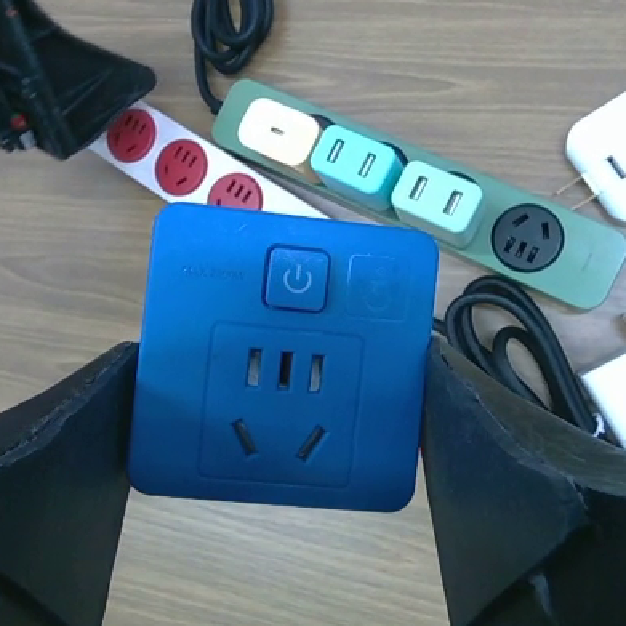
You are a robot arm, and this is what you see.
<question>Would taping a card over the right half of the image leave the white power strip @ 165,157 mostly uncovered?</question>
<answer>yes</answer>
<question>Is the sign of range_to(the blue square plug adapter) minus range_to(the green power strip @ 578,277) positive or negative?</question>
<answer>negative</answer>
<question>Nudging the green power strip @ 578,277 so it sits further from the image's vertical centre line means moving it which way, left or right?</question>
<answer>right</answer>
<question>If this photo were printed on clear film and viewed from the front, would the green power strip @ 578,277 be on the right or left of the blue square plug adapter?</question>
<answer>right</answer>
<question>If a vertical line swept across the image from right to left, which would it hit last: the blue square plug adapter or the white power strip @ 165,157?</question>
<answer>the white power strip</answer>
